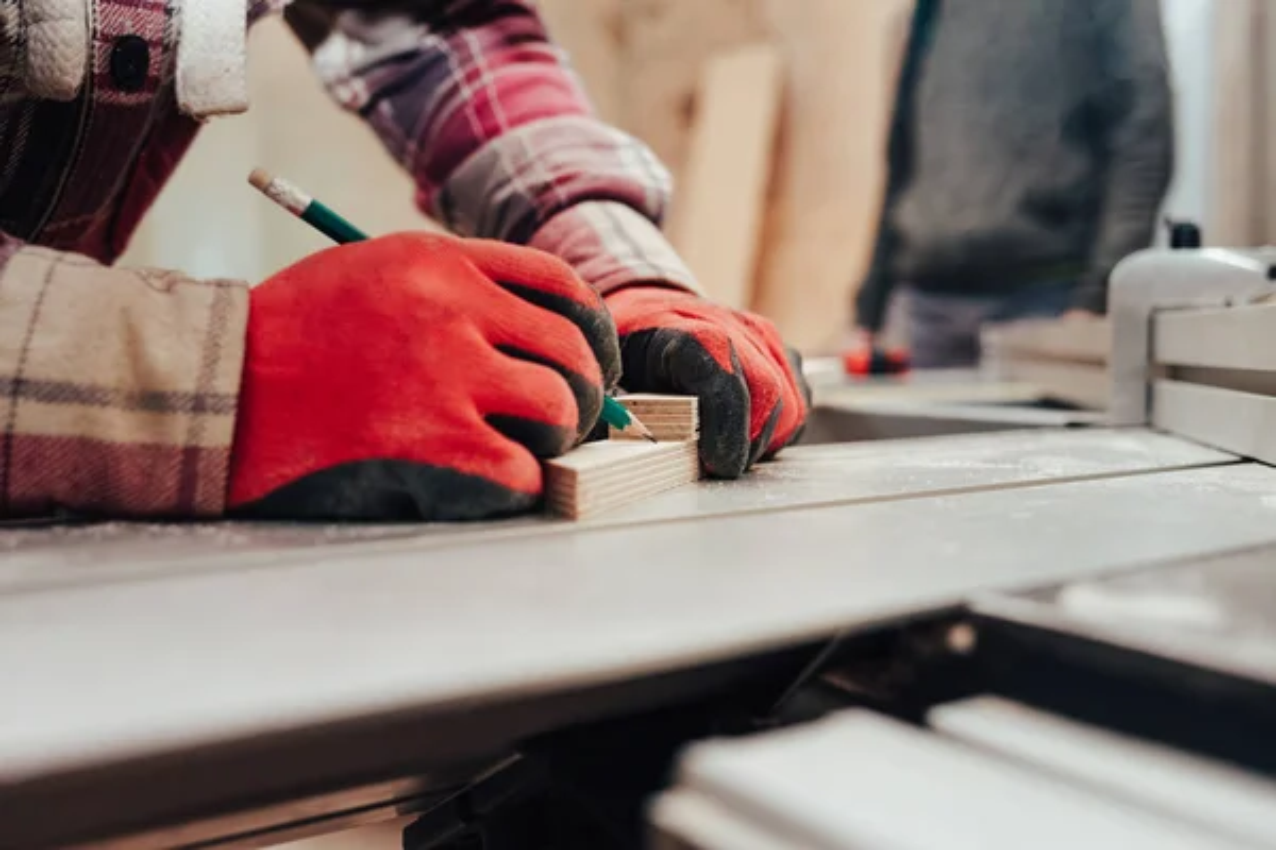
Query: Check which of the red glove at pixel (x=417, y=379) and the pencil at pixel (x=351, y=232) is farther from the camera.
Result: pencil
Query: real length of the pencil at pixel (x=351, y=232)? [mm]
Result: 171
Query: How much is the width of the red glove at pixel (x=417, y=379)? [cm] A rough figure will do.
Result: 12
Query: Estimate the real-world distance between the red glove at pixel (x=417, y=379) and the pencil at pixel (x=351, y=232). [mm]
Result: 110
